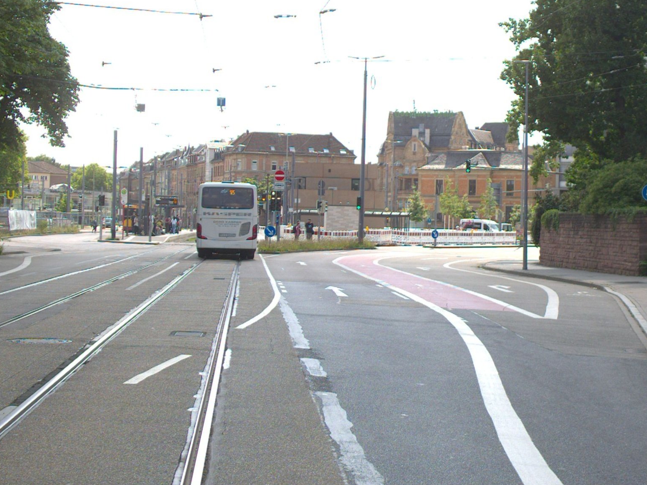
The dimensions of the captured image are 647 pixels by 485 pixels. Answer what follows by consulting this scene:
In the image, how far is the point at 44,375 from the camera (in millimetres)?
13838

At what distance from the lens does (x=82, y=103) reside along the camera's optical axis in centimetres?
6165

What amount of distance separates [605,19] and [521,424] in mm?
51157

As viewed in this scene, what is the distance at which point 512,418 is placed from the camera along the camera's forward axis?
12.5 metres

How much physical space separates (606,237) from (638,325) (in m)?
30.7

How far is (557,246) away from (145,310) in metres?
45.3

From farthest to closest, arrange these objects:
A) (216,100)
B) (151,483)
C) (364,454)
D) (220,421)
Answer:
(216,100) > (220,421) > (364,454) > (151,483)

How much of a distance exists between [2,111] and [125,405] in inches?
1919

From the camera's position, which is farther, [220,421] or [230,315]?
[230,315]

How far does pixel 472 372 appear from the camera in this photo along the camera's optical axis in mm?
16243

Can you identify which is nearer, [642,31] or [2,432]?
[2,432]

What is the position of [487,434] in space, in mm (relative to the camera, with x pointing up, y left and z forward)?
(-1483, -1274, 11244)

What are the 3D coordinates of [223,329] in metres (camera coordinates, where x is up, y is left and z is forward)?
(-1.20, 1.38, 20.08)

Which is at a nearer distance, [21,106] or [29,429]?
[29,429]

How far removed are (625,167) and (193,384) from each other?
146 ft

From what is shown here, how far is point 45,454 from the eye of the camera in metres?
9.48

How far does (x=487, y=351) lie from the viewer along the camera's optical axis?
18834 millimetres

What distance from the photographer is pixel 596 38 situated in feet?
202

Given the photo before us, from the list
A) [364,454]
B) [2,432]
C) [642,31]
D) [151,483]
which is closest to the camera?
[151,483]

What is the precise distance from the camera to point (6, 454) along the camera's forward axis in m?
9.43

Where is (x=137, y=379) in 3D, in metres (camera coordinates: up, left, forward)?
(-1.28, 1.75, 13.64)

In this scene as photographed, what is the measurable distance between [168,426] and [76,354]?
5.29m

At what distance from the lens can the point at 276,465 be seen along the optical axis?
360 inches
